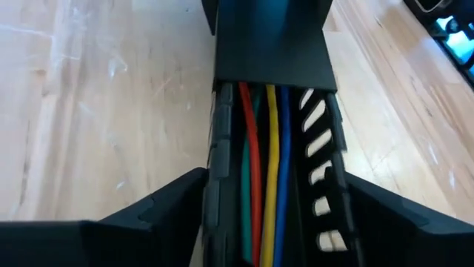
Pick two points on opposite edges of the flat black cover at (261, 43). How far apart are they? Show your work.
Physical size ≈ 5.1 cm
Endpoints: (217, 41), (326, 46)
Size in pixels = √((326 - 217)² + (46 - 41)²) = 109 px
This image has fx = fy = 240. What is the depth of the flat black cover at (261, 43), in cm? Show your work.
Distance = focal length · physical size / size in pixels = 240 · 5.1 / 109 = 11.2 cm
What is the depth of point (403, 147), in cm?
16.0
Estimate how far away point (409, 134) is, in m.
0.167
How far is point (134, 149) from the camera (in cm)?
11.5
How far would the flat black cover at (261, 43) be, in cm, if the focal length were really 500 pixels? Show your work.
Distance = focal length · physical size / size in pixels = 500 · 5.1 / 109 = 23.4 cm
